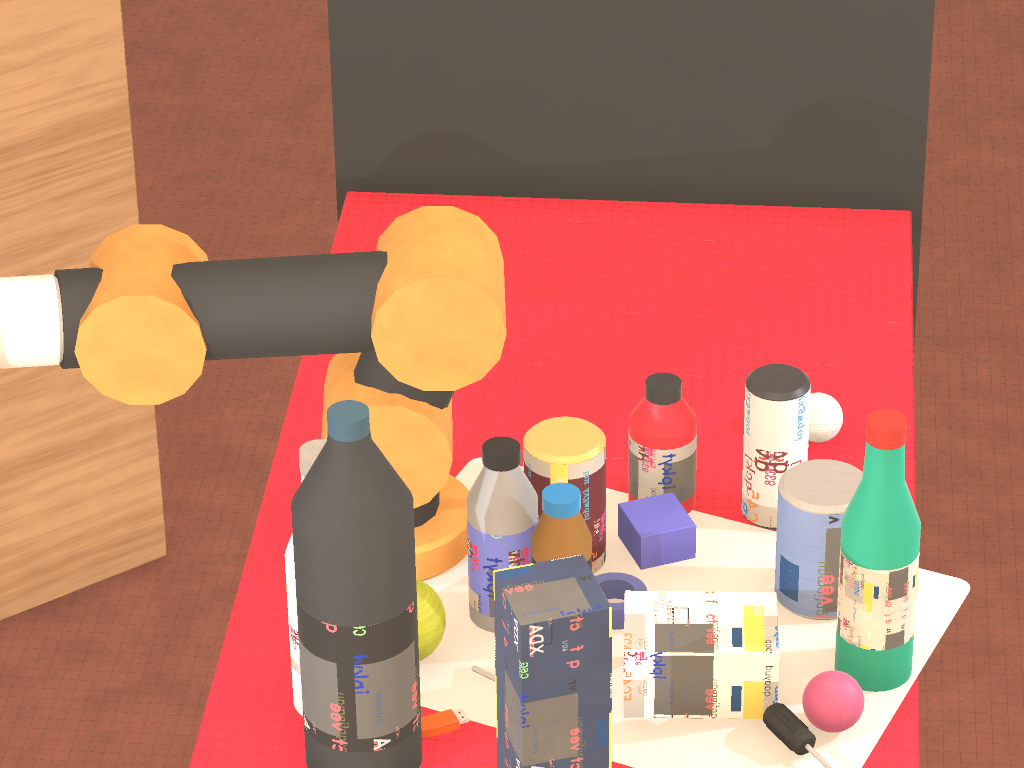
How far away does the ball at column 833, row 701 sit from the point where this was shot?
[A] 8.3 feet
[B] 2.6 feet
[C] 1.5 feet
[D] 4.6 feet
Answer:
A
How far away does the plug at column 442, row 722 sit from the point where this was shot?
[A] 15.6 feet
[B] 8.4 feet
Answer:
B
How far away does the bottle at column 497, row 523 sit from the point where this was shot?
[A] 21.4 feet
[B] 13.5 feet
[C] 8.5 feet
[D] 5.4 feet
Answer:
C
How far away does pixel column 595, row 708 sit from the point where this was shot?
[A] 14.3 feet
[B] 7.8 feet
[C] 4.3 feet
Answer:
B
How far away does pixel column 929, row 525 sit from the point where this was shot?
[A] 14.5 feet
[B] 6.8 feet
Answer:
A
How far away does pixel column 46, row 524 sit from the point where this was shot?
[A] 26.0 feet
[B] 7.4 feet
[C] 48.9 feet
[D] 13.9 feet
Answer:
D
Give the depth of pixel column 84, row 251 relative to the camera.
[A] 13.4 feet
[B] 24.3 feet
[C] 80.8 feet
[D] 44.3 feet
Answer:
A
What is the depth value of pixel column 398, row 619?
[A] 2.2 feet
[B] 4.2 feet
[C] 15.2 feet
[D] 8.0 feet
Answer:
D
